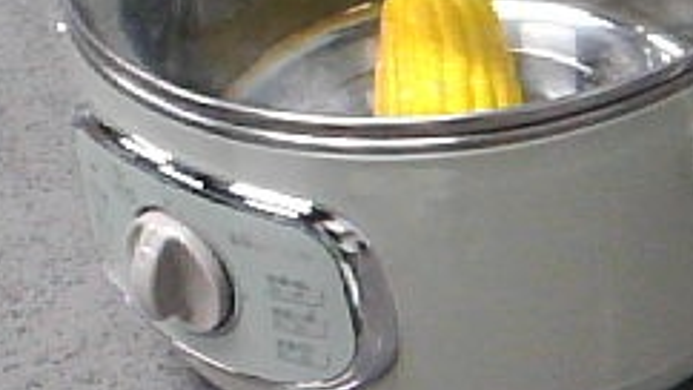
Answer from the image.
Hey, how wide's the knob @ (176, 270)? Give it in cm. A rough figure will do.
Something like 3 centimeters.
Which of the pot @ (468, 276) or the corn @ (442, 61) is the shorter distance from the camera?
The pot sits closer.
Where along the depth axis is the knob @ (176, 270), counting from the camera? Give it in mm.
404 millimeters from the camera.
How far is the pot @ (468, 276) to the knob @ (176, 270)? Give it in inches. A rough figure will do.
Approximately 3 inches.
